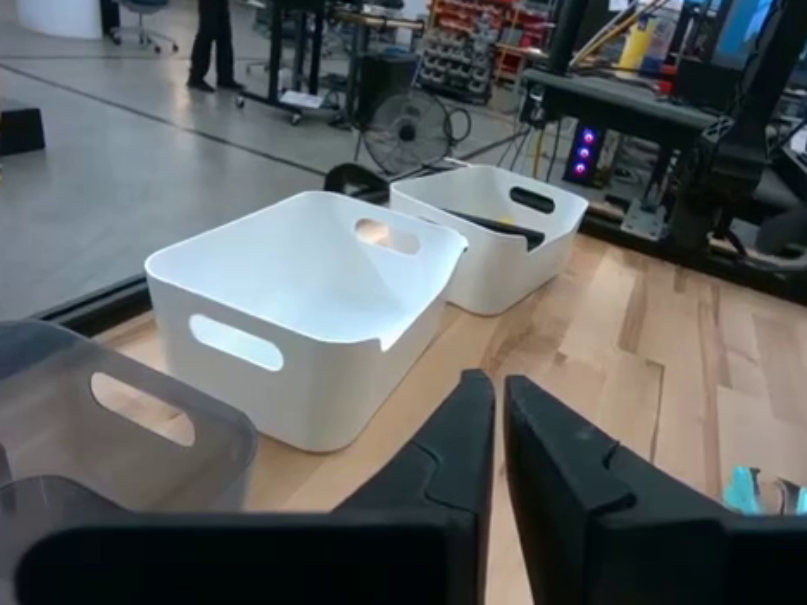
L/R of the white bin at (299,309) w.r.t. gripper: left
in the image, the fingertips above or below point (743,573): above
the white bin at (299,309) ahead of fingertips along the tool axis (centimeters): 31.5
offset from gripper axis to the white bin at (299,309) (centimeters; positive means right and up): (-12.9, -10.2)
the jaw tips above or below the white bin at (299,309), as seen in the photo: below
